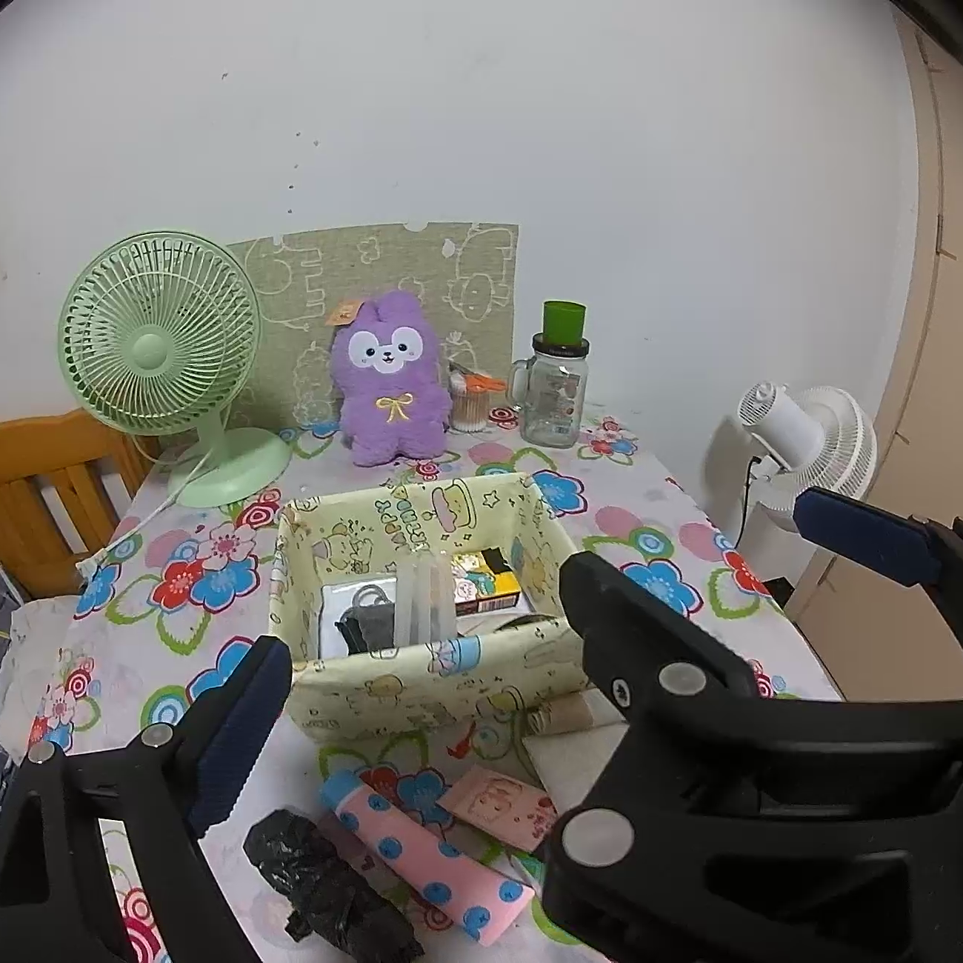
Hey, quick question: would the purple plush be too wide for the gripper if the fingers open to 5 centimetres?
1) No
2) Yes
2
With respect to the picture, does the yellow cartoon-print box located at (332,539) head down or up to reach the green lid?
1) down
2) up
2
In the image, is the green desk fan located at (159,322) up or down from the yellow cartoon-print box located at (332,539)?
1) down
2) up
2
